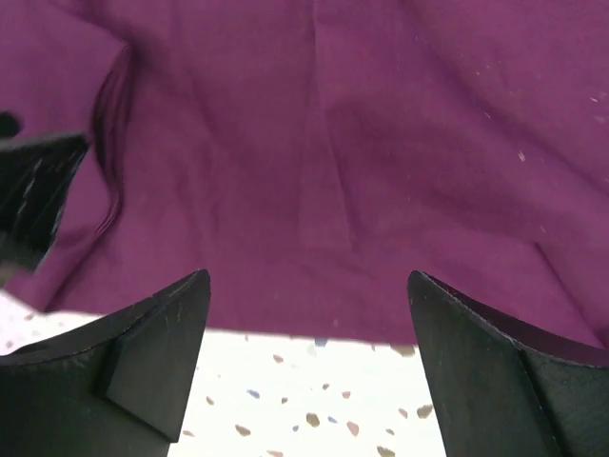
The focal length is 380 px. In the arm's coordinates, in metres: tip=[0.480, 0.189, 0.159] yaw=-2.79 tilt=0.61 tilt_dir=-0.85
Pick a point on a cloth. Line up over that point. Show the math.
Cloth: pixel (311, 151)
Where the gripper would land: (357, 200)
Error right in the picture: about -0.032 m
Error up in the picture: about 0.036 m
Picture right, in the arm's axes = (cos(yaw), sin(yaw)) = (cos(-2.79), sin(-2.79)) = (-0.939, -0.344)
Picture up, in the arm's axes = (-sin(yaw), cos(yaw)) = (0.344, -0.939)
Move = error right * picture right + error up * picture up = -0.032 * (-0.939, -0.344) + 0.036 * (0.344, -0.939) = (0.042, -0.023) m
Target = tip + move = (0.480, 0.189) + (0.042, -0.023) = (0.522, 0.166) m
Length of the move = sqrt(0.042^2 + (-0.023)^2) = 0.048 m
Lined up before the move (within 0.02 m)? 0.048 >= 0.02, so no
